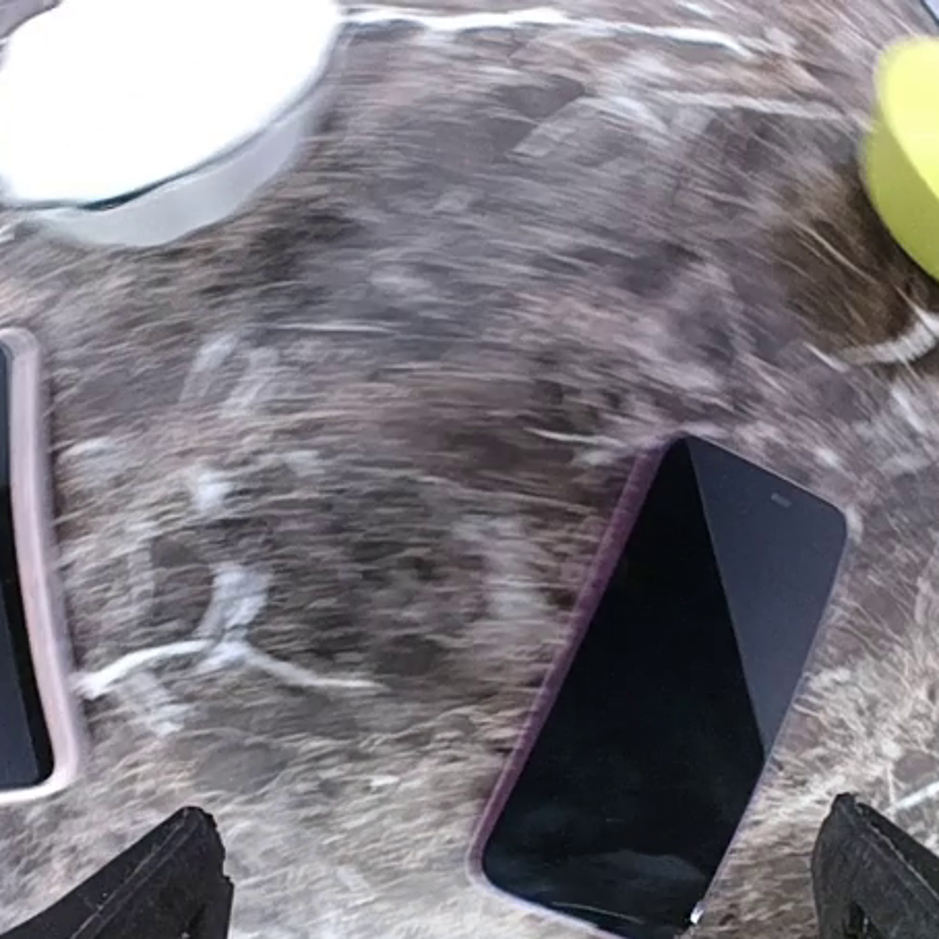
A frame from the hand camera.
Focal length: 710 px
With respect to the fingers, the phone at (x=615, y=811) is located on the right.
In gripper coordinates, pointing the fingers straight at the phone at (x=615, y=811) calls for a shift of 1 inch to the right and 3 inches down.
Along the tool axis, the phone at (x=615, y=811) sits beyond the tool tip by 3 inches.
